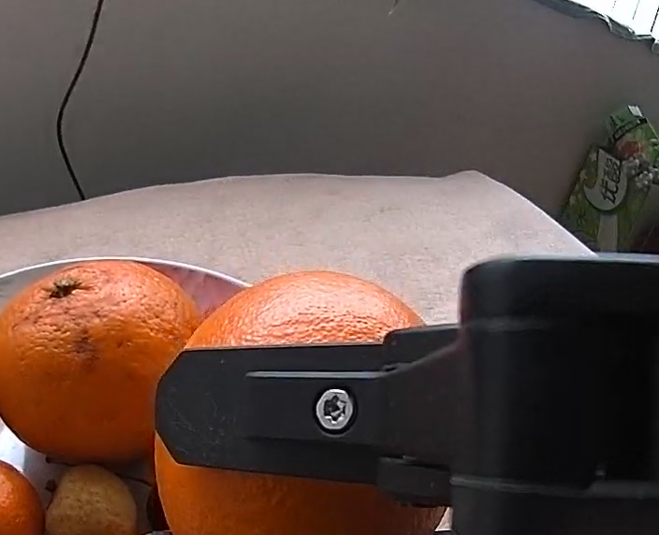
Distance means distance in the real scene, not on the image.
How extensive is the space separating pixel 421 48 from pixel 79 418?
0.52 metres

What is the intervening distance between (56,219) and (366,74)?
0.35m

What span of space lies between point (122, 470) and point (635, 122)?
0.81m

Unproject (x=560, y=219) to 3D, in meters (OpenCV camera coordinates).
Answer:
(0.356, -0.087, 0.847)

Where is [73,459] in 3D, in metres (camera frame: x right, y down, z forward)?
(-0.074, 0.053, 0.147)

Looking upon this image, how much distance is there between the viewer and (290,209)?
0.36 m

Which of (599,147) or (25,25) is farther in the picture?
(599,147)

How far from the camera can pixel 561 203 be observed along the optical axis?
0.83 m

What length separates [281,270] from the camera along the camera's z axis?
0.30 meters

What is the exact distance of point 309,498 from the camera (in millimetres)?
89

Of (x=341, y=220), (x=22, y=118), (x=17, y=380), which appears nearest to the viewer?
(x=17, y=380)

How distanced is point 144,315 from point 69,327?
22mm

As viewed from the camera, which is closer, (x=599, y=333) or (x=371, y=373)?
(x=599, y=333)

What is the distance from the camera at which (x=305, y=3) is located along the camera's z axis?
0.47 meters

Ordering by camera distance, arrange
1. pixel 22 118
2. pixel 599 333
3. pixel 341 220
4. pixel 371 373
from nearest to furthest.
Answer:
1. pixel 599 333
2. pixel 371 373
3. pixel 341 220
4. pixel 22 118

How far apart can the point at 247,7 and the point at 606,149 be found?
1.842 feet

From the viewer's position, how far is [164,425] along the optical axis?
88 millimetres

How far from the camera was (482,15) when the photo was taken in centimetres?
56.9

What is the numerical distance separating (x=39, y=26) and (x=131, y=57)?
0.261 ft

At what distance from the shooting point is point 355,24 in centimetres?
50.9

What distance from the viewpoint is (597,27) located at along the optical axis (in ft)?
2.14

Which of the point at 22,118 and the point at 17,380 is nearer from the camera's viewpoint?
the point at 17,380

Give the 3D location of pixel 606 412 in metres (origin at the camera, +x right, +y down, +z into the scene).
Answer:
(0.019, 0.009, 0.035)
